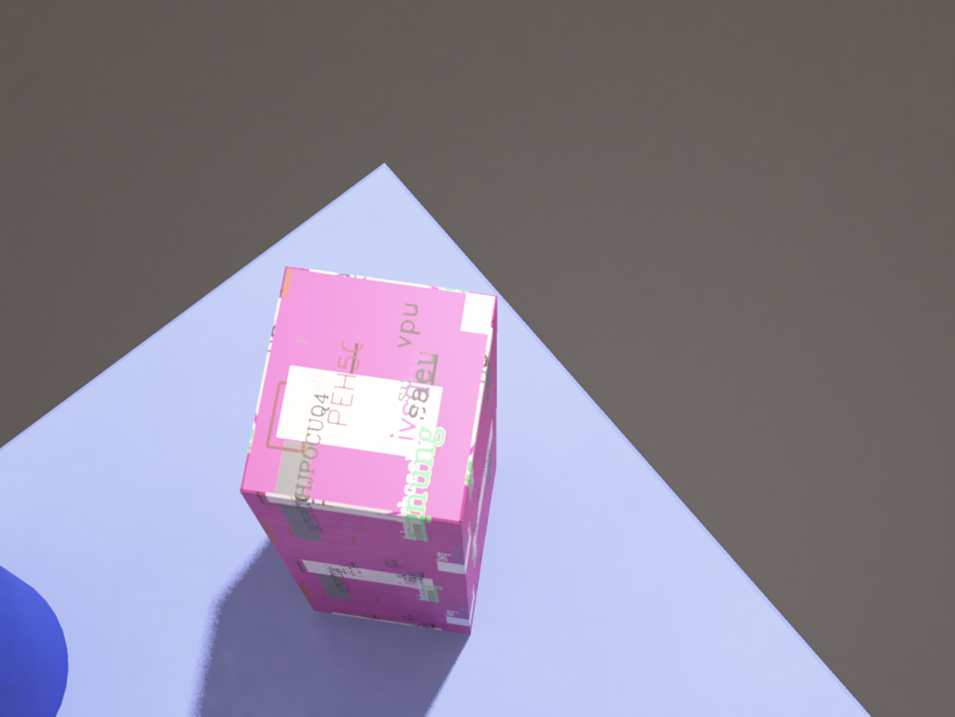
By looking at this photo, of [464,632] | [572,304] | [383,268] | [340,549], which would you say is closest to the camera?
[340,549]

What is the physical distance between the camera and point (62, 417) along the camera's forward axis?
2.419 ft

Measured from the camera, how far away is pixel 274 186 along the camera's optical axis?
155.2 centimetres

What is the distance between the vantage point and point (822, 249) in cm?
152.7

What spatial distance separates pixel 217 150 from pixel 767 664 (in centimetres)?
99.2

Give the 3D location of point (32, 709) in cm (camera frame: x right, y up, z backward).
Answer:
(-17.8, -14.0, -66.2)

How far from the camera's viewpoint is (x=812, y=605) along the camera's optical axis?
1.425m

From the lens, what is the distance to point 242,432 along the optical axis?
2.409 feet

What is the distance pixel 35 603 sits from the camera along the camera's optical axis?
26.65 inches

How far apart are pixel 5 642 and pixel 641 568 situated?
0.265 metres

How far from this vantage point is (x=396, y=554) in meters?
0.559

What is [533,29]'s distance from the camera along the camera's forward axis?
5.250 feet

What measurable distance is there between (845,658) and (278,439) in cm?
100.5

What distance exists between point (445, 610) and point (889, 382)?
919 millimetres

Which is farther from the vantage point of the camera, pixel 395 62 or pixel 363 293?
pixel 395 62

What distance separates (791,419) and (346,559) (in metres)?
0.951

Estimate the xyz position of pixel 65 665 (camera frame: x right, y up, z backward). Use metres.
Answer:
(-0.173, -0.129, -0.698)

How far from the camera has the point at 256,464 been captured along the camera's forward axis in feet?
1.654

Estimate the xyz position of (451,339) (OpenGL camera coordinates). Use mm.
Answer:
(-8, 6, -516)

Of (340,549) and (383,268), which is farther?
(383,268)

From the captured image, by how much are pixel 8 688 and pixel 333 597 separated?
0.129 meters

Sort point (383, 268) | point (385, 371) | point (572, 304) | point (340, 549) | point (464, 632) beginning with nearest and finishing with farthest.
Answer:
point (385, 371)
point (340, 549)
point (464, 632)
point (383, 268)
point (572, 304)

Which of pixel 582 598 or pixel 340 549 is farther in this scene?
pixel 582 598
